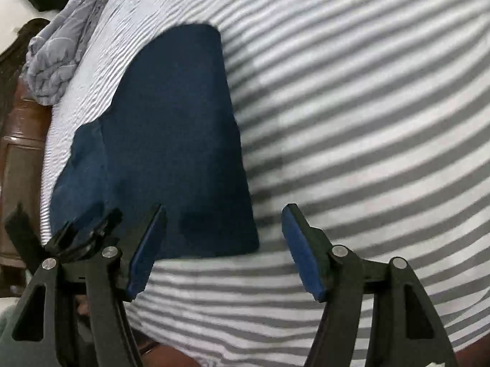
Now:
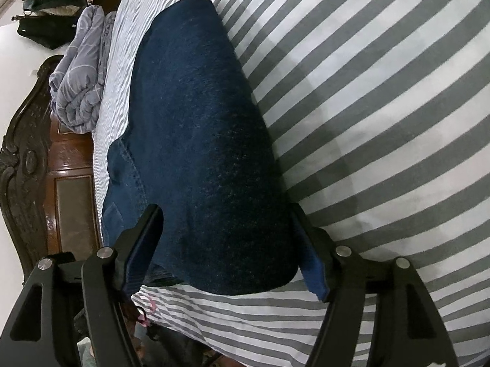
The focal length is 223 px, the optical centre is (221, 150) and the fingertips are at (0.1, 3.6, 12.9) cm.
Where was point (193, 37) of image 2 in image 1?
[196, 59]
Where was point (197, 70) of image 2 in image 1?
[192, 87]
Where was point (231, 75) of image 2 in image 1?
[219, 99]
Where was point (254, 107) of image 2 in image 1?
[235, 130]
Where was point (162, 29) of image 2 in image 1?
[167, 41]
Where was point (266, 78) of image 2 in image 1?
[247, 107]
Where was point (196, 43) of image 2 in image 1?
[197, 64]
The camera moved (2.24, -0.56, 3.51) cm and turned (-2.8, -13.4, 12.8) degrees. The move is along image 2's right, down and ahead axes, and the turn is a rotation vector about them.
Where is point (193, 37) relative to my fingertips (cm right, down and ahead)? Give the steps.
In image 1: (196, 59)
Lens distortion: significant, but it mostly cancels in the depth
Corrected for the turn = (196, 59) rotated by (2.8, 13.4, -12.8) degrees = (227, 49)
Disparity in x = 227 − 193 = 34 px
Pixels from centre = 227 − 221 = 6 px
Depth = (focal length × move right − pixels from centre × move ahead) / disparity = (223 × 2.24 − 6 × 3.51) / 34 = (499.52 − 21.06) / 34 = 478.46 / 34 = 14.1 cm
Right of the camera ≈ -2.0 cm
Down from the camera ≈ -7.9 cm
Offset = (right, down, depth) − fingertips = (-2.0, -7.9, 14.1) − (0.1, 3.6, 12.9) = (-2.1, -11.5, 1.2) cm
Between the fingers? no
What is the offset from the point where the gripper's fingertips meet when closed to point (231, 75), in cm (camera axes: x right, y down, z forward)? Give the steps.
In image 1: (219, 99)
Lens distortion: small
Corrected for the turn = (219, 99) rotated by (2.8, 13.4, -12.8) degrees = (259, 82)
Disparity in x = 259 − 231 = 28 px
Pixels from centre = 259 − 221 = 38 px
Depth = (focal length × move right − pixels from centre × move ahead) / disparity = (223 × 2.24 − 38 × 3.51) / 28 = (499.52 − 133.38) / 28 = 366.14 / 28 = 13.1 cm
Right of the camera ≈ 0.6 cm
Down from the camera ≈ -4.6 cm
Offset = (right, down, depth) − fingertips = (0.6, -4.6, 13.1) − (0.1, 3.6, 12.9) = (0.5, -8.2, 0.2) cm
Between the fingers? no
